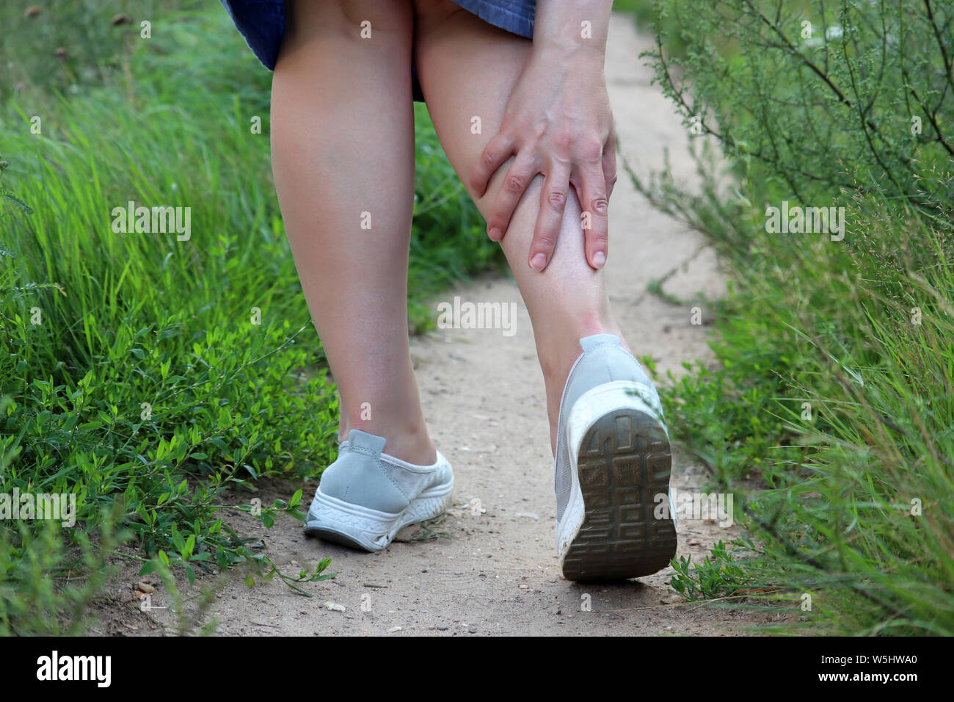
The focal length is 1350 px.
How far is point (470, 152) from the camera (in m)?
1.22
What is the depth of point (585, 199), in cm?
118.6
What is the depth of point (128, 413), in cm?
131.1
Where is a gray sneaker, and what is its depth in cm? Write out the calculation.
Location: (613, 468)
Edge pixels: (605, 334), (616, 579)
Span in pixels = √((616 − 605)² + (579 − 334)²) = 245 px
Physical span ≈ 20.5 cm
Depth = focal length × physical span / span in pixels = 1350 × 20.5 / 245 = 113.0 cm
